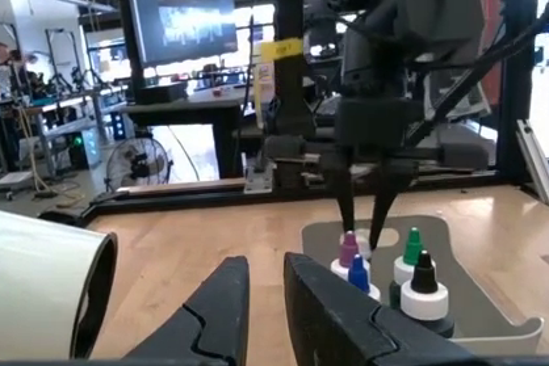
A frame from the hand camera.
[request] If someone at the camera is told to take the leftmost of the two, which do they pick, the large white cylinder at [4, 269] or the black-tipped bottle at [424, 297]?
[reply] the large white cylinder
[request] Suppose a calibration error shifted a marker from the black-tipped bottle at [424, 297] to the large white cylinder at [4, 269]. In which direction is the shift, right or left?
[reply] left
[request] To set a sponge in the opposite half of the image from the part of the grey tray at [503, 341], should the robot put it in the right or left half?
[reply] left
